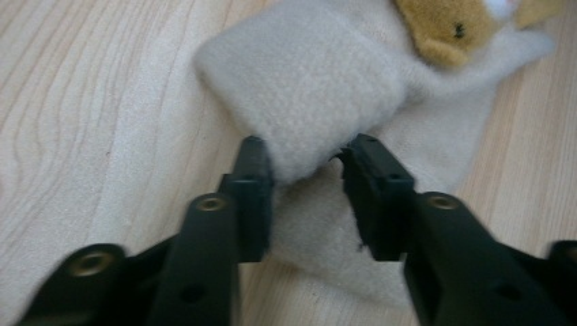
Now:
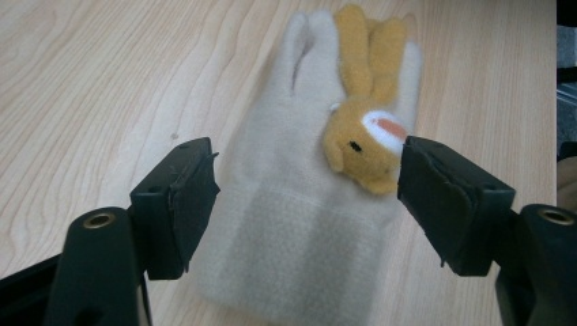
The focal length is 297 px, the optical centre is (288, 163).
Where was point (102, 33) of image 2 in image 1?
out of view
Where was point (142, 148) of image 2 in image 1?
[173, 63]
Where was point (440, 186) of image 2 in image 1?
on the gripper
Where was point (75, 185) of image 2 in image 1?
[82, 103]
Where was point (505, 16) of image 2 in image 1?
out of view
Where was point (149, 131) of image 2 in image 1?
[181, 40]
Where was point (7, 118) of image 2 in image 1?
out of view
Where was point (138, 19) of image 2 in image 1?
out of view
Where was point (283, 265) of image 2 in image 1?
hidden
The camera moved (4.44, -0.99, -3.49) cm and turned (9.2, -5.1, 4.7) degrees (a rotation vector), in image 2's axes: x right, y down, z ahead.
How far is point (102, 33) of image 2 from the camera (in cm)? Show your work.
Match in image 1: out of view, so can't triangulate
Estimated depth ≈ 19.9 cm
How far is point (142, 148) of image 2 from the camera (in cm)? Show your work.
Match in image 1: (173, 63)
Lens distortion: small
With the camera's turn undone = (173, 63) rotated by (-9.2, 5.1, -4.7) degrees = (201, 124)
Shift in x = 201 − 142 = 59 px
Pixels from centre = 201 − 288 = -87 px
Depth = (focal length × move right − pixels from centre × move ahead) / shift = (297 × 4.44 − (-87) × (-3.49)) / 59 = (1318.68 − 303.63) / 59 = 1015.05 / 59 = 17.2 cm
